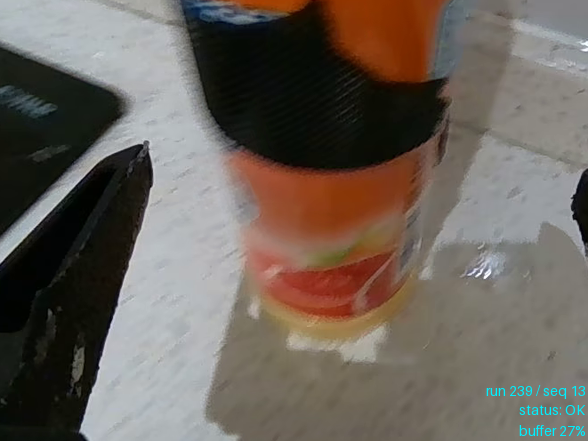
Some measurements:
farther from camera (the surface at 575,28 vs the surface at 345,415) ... The surface at 575,28.
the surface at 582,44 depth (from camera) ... 217 mm.
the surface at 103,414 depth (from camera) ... 180 mm.
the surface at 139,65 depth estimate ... 271 mm.
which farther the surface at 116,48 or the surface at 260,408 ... The surface at 116,48.
